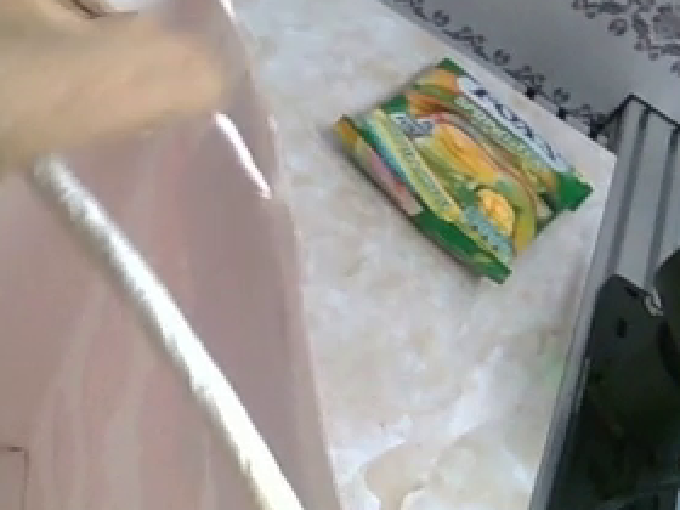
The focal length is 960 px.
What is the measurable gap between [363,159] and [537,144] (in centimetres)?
13.3

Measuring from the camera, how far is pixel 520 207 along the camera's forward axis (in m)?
0.583

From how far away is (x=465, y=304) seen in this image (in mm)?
557

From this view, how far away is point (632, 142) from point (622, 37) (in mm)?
83

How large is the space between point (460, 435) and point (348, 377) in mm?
67

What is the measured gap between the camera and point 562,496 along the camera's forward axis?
1.629 ft

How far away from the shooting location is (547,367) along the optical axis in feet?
1.821

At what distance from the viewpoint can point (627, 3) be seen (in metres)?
0.724

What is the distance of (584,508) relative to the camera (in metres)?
0.497

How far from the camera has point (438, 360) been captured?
20.64 inches

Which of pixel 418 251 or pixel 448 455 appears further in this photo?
pixel 418 251

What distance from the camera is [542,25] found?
0.761 m

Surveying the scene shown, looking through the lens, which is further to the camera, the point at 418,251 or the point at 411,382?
the point at 418,251

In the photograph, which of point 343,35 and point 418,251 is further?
point 343,35

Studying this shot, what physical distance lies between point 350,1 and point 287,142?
16.5cm

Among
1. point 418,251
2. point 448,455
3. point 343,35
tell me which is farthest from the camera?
point 343,35

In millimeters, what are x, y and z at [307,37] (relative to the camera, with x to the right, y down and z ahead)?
(-22, -145, 640)

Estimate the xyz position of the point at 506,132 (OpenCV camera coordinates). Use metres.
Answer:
(0.109, -0.080, 0.625)

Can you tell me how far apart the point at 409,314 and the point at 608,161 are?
9.99 inches

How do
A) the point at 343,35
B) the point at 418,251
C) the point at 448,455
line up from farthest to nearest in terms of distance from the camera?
the point at 343,35
the point at 418,251
the point at 448,455

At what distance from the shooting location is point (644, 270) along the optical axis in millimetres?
647

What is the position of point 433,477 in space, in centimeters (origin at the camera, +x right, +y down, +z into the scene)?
(4.7, 11.1, 47.8)

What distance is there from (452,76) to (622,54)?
0.603ft
